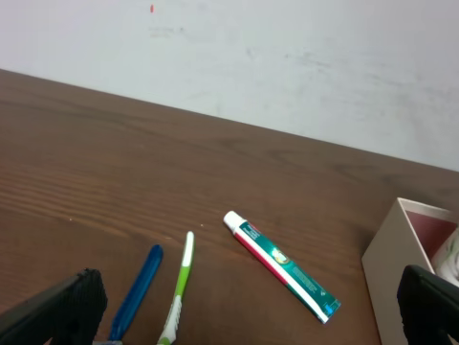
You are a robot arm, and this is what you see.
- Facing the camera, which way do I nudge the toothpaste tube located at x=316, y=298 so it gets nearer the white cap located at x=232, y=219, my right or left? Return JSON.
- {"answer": "right"}
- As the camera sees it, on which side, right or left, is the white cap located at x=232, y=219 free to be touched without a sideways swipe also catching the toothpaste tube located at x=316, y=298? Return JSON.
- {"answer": "left"}
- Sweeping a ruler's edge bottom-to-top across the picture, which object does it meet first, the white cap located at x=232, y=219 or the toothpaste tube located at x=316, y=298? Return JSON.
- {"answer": "the toothpaste tube"}
